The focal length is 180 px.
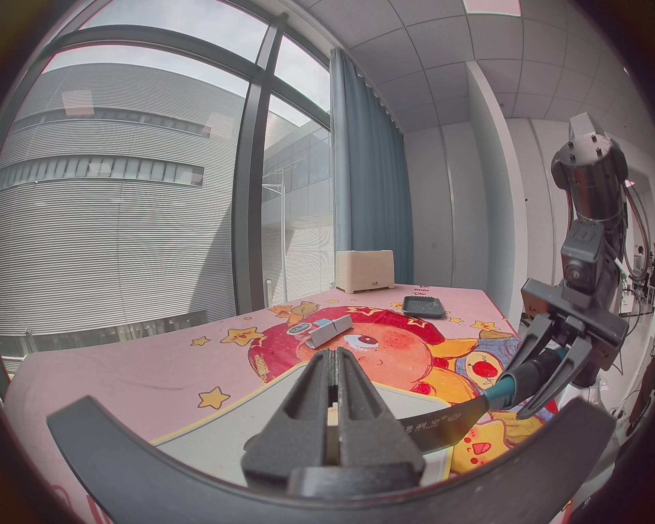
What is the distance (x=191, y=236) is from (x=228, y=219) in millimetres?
192

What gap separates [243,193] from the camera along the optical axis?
0.706m

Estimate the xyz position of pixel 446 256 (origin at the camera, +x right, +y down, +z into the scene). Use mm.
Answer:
(1692, -101, 2275)

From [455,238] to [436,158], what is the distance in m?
1.252

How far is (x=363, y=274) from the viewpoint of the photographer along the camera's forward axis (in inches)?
26.48

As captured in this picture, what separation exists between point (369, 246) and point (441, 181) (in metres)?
2.040

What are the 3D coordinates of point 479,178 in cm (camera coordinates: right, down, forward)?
(209.0, -117.4, 186.9)

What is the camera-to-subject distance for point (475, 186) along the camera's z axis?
191.4 centimetres

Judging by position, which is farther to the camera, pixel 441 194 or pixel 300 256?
pixel 441 194

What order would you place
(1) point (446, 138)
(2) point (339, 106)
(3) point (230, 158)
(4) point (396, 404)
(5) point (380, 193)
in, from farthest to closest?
(1) point (446, 138) > (5) point (380, 193) > (2) point (339, 106) > (3) point (230, 158) > (4) point (396, 404)

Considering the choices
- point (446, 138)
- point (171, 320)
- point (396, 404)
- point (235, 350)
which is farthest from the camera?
point (446, 138)

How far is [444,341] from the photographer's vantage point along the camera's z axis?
0.886ft

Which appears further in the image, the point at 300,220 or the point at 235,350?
the point at 300,220

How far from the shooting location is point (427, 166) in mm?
2301

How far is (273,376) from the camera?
20.3 centimetres

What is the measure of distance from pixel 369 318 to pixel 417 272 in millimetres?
2482

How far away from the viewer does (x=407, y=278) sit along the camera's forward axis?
233.7cm

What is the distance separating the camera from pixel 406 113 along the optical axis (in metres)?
1.995

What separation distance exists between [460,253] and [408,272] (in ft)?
2.616

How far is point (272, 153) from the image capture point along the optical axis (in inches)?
36.21

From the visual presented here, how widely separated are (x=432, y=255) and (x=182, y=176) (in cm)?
282.1

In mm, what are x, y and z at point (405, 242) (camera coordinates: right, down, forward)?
(990, -279, 2180)
